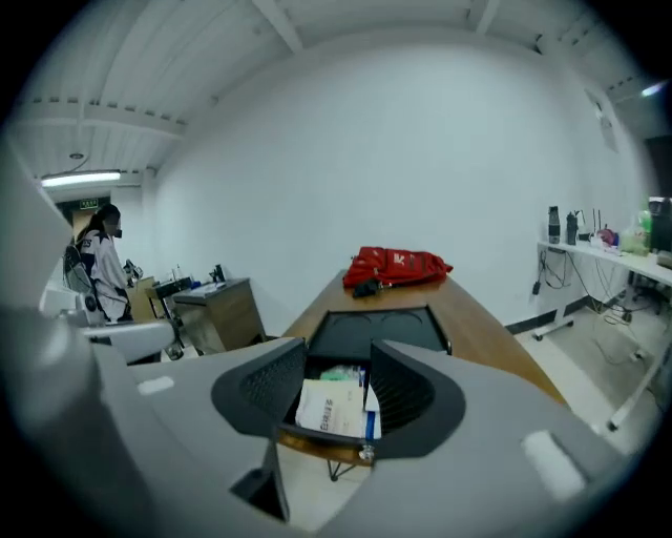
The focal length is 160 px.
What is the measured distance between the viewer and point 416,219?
2.979ft

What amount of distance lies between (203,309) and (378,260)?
132.6 centimetres

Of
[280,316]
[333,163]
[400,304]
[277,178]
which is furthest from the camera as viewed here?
[280,316]

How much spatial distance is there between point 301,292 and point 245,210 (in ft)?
2.84

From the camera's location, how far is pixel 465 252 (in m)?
0.86

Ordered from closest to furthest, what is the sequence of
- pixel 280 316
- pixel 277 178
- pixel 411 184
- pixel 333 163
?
pixel 411 184, pixel 333 163, pixel 277 178, pixel 280 316

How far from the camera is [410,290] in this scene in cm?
58.4

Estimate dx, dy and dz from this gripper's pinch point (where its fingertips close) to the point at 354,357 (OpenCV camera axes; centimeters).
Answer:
(3.5, 9.5, 12.6)

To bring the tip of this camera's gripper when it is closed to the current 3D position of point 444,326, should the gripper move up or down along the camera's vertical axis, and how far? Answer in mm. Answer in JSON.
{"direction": "down", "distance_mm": 98}

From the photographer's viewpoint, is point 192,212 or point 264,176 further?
point 192,212

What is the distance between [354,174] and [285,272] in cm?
89.4

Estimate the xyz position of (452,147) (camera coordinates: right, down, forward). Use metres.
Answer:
(0.722, -0.736, 0.729)

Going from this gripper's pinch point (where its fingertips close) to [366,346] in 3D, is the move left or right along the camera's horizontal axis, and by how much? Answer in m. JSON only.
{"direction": "right", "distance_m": 0.059}

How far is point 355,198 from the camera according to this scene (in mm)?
980

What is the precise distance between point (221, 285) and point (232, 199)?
2.605ft

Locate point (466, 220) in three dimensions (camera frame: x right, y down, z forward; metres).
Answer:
(0.814, -0.281, 0.814)

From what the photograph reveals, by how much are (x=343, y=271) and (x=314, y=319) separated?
0.59m

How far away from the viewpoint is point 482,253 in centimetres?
82.4

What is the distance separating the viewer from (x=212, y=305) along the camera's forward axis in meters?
1.00

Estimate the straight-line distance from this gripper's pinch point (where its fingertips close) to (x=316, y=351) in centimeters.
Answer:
18.3

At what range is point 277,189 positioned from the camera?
1.11 m

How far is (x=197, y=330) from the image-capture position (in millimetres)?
1142

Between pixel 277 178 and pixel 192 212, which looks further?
pixel 192 212

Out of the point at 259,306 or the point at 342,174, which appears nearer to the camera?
the point at 342,174

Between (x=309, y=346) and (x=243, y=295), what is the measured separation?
131.1 centimetres

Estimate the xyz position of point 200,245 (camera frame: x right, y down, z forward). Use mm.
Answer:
(-1599, -230, 1516)

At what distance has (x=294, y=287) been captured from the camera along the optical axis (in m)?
1.26
